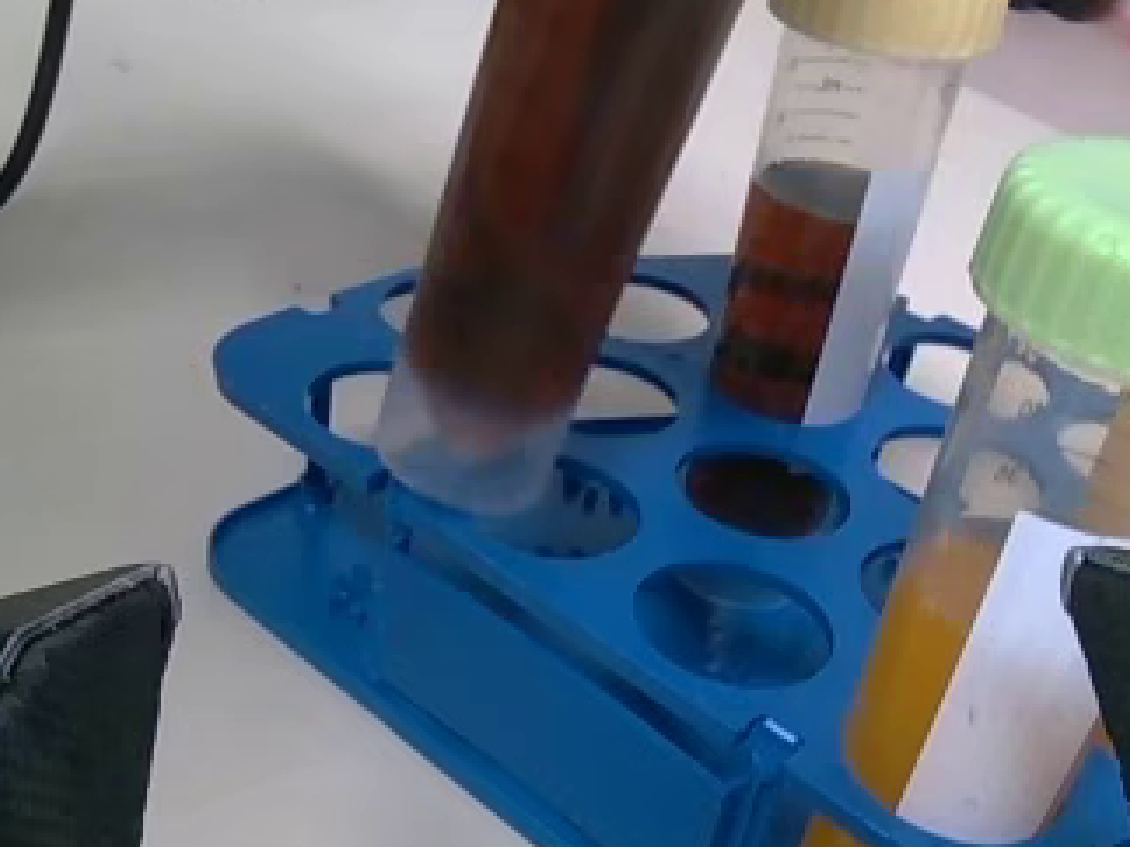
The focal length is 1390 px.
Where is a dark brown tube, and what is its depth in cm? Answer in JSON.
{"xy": [582, 141], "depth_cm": 16.3}
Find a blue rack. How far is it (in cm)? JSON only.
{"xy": [558, 666], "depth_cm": 19.1}
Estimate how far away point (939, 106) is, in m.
0.20
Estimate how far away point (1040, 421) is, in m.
0.13
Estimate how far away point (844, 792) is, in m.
0.16
